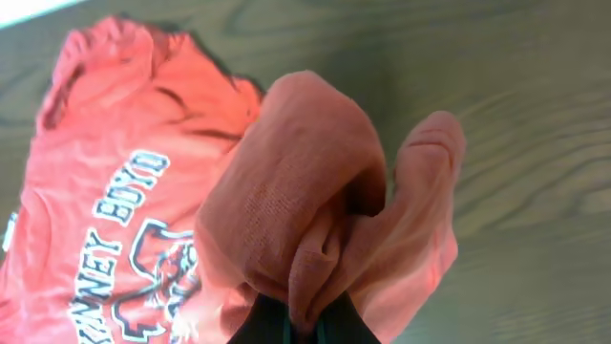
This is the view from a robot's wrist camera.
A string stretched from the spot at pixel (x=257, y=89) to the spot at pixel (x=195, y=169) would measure 10.5 centimetres.
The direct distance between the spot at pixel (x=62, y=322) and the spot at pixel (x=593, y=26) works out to 59.7 centimetres.
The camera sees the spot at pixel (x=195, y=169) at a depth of 32.3 centimetres.
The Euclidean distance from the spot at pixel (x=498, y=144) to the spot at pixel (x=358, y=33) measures 16.7 centimetres.
